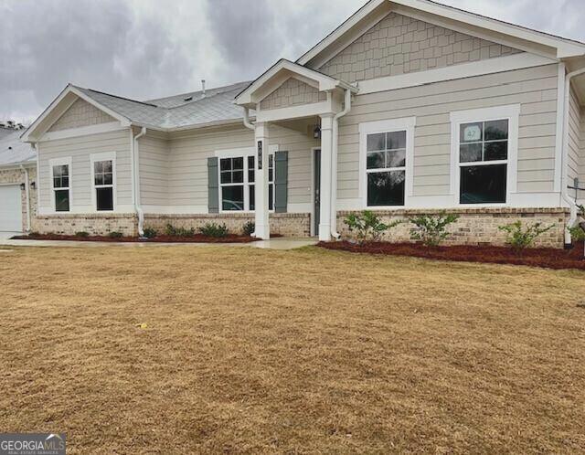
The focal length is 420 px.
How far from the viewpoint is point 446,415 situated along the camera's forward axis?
6.93 feet

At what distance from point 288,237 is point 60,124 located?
29.5 feet

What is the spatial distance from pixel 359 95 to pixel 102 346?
7816 mm

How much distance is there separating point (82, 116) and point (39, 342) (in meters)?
12.3

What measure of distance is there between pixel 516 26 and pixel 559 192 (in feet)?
10.1

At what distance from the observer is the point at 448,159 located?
8422mm

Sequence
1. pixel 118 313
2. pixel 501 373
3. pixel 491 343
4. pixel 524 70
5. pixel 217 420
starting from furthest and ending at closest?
pixel 524 70 → pixel 118 313 → pixel 491 343 → pixel 501 373 → pixel 217 420

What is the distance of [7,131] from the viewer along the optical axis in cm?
2483

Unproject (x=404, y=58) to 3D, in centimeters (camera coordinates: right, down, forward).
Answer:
(238, -360, 884)

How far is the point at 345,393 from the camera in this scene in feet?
7.68

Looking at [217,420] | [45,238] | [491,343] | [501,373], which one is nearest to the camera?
[217,420]

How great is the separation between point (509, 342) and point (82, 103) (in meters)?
14.1

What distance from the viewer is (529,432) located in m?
1.96

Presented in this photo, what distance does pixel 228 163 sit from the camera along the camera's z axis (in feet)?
40.7

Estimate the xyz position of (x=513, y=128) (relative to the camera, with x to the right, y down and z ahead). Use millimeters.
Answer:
(4138, -1859, 7809)

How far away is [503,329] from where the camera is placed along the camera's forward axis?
3.45 m

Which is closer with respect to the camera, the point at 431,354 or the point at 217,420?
the point at 217,420

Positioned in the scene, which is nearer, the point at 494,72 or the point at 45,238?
the point at 494,72

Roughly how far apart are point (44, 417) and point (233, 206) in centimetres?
1038

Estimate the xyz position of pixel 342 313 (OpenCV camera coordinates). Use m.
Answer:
(0.46, 0.81, 3.88)

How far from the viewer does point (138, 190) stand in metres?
12.5

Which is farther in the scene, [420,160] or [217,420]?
[420,160]

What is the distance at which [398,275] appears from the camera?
5.75 meters
